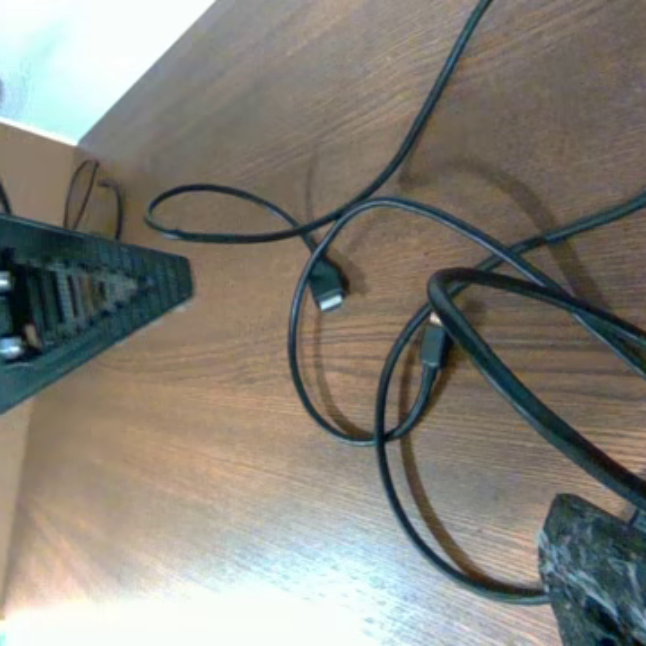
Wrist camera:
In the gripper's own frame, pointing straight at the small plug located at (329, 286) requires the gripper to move down.
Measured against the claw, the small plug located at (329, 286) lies right.
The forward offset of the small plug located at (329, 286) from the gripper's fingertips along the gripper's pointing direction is 0.275 m.
